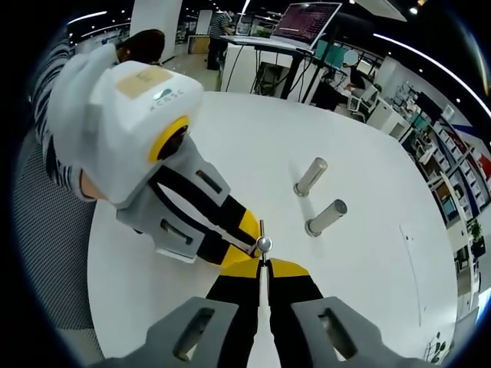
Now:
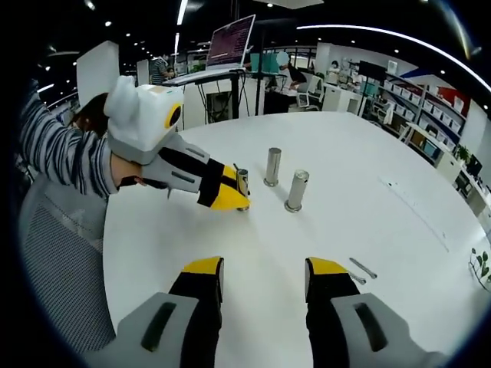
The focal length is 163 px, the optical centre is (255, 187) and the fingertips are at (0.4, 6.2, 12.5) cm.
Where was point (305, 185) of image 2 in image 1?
[338, 218]
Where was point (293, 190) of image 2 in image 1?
[322, 215]
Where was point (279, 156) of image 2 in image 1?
[323, 171]
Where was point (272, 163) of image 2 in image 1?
[312, 174]
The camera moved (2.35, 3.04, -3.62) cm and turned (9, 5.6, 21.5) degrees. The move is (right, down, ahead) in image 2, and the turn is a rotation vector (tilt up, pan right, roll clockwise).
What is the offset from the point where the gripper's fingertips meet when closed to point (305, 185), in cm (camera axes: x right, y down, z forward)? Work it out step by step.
Same point in image 1: (338, 218)
Lens distortion: noticeable, but triangulation still works here
With the camera's turn undone = (338, 218) rotated by (-9, -5.6, -21.5) degrees = (331, 213)
Shift in y = 213 − 185 = 28 px
Pixels from centre = 213 − 187 = 26 px
Depth = (focal length × move down − pixels from centre × move ahead) / shift = (163 × 3.04 − 26 × (-3.62)) / 28 = (495.52 − (-94.12)) / 28 = 589.64 / 28 = 21.1 cm
Right of the camera ≈ 6.7 cm
Down from the camera ≈ -0.3 cm
From the fingertips = (right, down, depth) − fingertips = (6.7, -0.3, 21.1) − (0.4, 6.2, 12.5) = (6.3, -6.5, 8.6) cm
Would closing now pinch that exact spot? no
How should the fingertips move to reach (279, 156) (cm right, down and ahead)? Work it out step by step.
Same point in image 1: (323, 171)
Lens distortion: too large to triangulate
Depth ≈ 24.1 cm
Right of the camera ≈ 3.6 cm
Down from the camera ≈ -4.8 cm
From the fingertips = (right, down, depth) − fingertips = (3.6, -4.8, 24.1) − (0.4, 6.2, 12.5) = (3.2, -11.0, 11.6) cm
Would closing now pinch that exact spot? no
